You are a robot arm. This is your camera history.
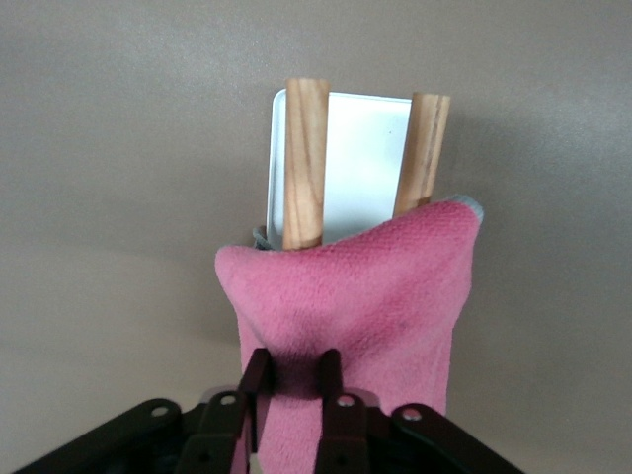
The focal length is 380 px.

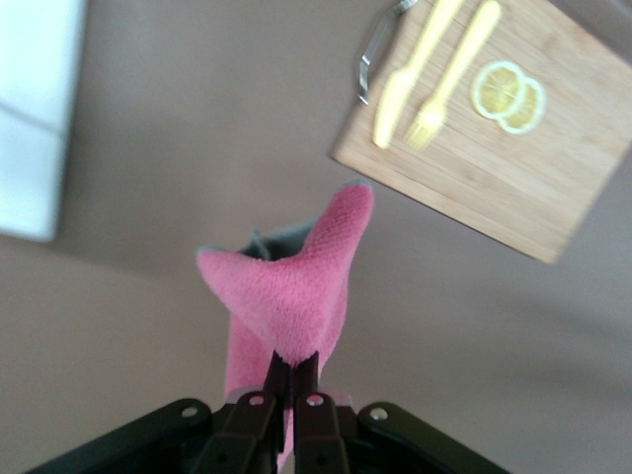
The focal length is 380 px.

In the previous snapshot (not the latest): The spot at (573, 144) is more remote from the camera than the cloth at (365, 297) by 4 inches.
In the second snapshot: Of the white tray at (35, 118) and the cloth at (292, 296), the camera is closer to the cloth.
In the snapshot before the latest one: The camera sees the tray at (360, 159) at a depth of 10 inches.
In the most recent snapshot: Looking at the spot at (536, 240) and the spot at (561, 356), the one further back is the spot at (561, 356).
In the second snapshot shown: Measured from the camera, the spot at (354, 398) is 21 inches away.
